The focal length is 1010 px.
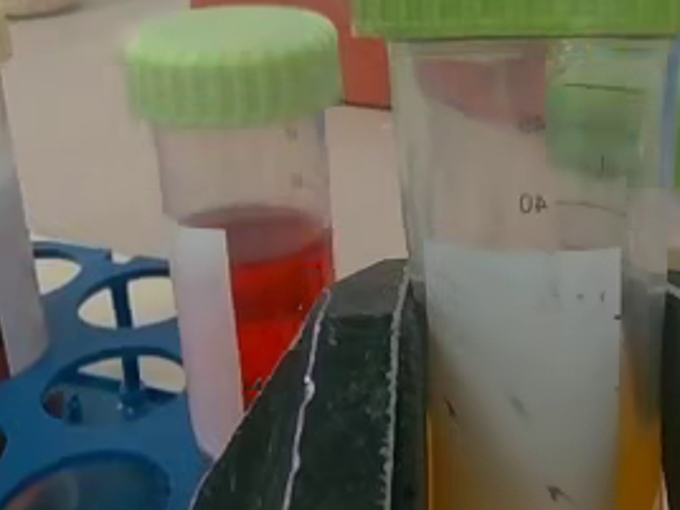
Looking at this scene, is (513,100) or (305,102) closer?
(513,100)

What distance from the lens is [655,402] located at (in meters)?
0.090

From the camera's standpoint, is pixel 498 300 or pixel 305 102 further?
pixel 305 102

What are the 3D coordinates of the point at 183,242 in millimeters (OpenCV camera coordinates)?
(-24, -2, 161)

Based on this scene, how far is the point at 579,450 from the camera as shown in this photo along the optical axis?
3.36 inches

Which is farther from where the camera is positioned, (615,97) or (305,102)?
(305,102)

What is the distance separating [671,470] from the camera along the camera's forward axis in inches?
3.47

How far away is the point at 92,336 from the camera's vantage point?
8.48 inches

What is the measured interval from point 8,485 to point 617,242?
12.4 cm

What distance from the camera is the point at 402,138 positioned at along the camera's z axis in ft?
0.285

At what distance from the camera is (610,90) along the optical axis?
0.255ft

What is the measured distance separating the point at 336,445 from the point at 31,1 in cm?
73.4

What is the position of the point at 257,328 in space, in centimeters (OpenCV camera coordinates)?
(-1.3, 1.1, 16.4)

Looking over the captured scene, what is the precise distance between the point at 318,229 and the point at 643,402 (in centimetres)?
8.6

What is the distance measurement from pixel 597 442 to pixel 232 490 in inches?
1.36

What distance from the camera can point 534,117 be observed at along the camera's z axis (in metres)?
0.078

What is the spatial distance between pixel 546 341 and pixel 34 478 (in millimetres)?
116

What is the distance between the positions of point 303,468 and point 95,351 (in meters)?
0.153

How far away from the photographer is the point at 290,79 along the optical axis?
0.494ft

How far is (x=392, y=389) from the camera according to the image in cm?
7.1

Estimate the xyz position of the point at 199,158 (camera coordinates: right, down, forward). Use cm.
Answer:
(-2.1, -1.5, 15.6)
